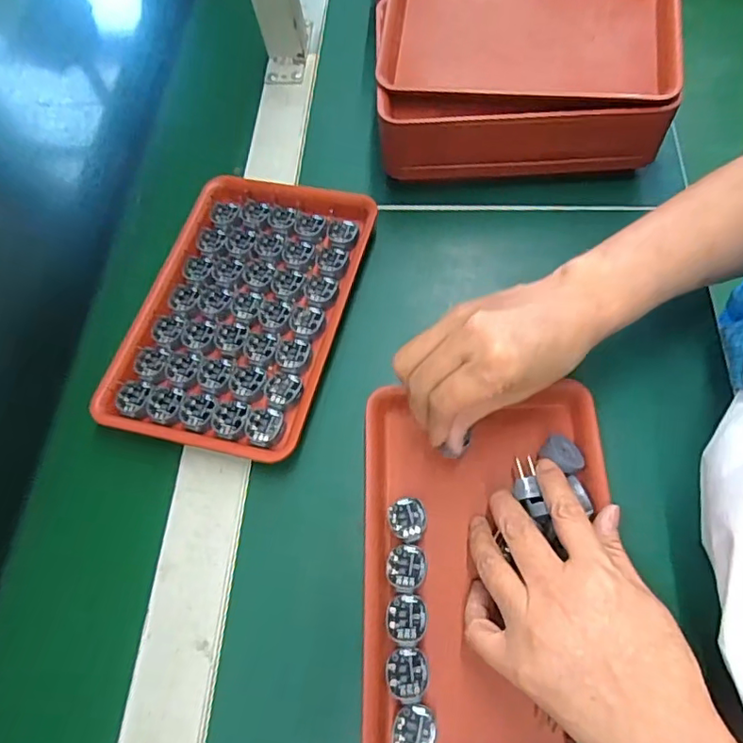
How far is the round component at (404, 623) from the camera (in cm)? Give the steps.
Endpoints: (407, 594), (407, 646)
Physical span ≈ 3.2 cm
Span in pixels = 646 − 594 = 52 px
Focal length ≈ 560 px
Distance from the camera = focal length × physical span ÷ span in pixels = 560 × 3.2 ÷ 52 = 34.5 cm
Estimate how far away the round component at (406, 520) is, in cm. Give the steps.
Endpoints: (406, 497), (406, 543)
Physical span ≈ 3.1 cm
Span in pixels = 543 − 497 = 46 px
Distance from the camera = focal length × physical span ÷ span in pixels = 560 × 3.1 ÷ 46 = 37.7 cm
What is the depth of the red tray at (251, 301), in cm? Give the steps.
Endpoints: (280, 183), (187, 446)
Physical span ≈ 22.2 cm
Span in pixels = √((280 − 187)² + (446 − 183)²) = 279 px
Distance from the camera = focal length × physical span ÷ span in pixels = 560 × 22.2 ÷ 279 = 44.6 cm
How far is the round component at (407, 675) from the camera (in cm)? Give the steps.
Endpoints: (407, 648), (407, 704)
Physical span ≈ 3.3 cm
Span in pixels = 704 − 648 = 56 px
Distance from the camera = focal length × physical span ÷ span in pixels = 560 × 3.3 ÷ 56 = 33.0 cm
